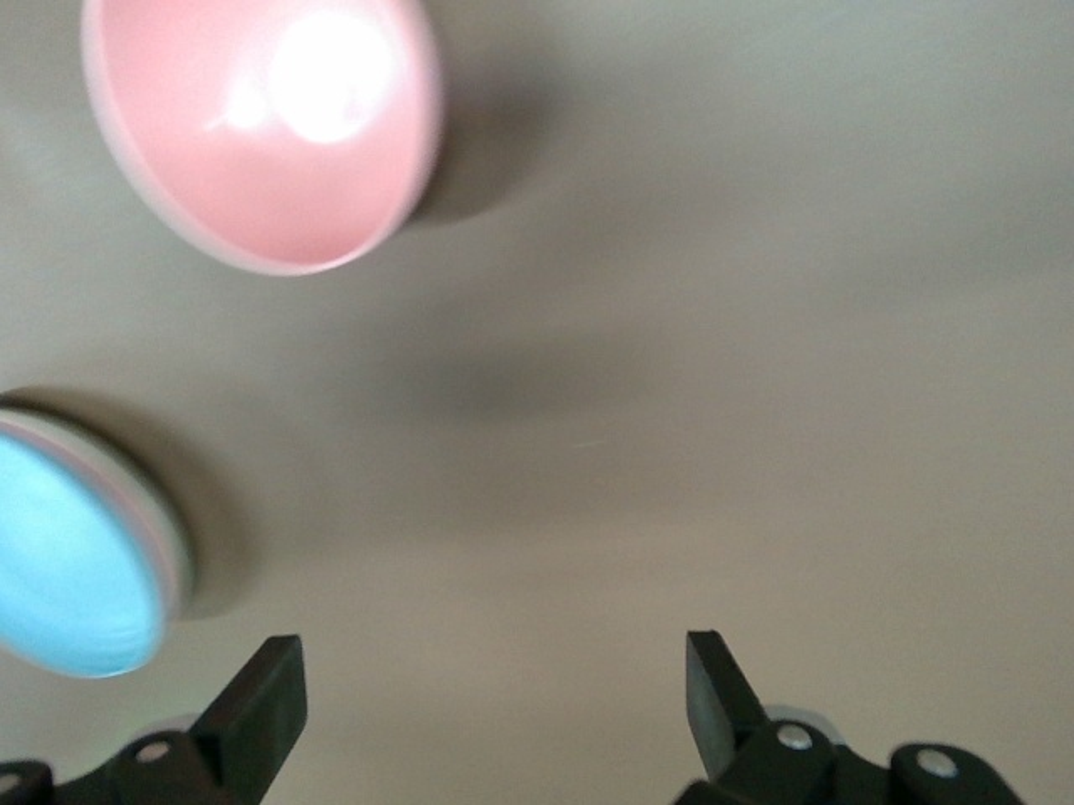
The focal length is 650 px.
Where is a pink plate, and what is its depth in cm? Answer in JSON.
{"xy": [274, 124], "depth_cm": 29.3}
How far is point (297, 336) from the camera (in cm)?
35.7
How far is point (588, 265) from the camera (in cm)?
30.9
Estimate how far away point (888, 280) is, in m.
0.288
